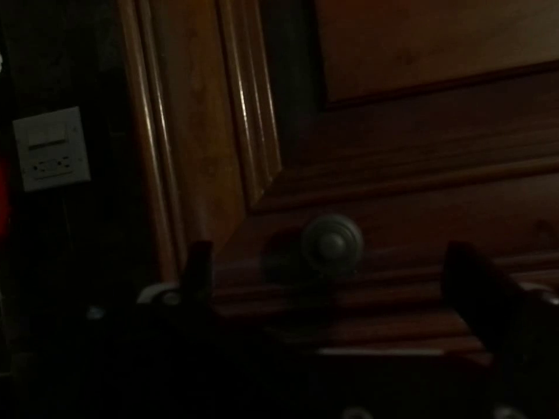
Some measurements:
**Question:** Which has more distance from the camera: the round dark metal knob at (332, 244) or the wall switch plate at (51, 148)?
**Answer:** the wall switch plate

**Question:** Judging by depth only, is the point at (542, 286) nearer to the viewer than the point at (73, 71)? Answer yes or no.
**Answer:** yes

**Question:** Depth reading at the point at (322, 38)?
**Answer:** ~0.208 m

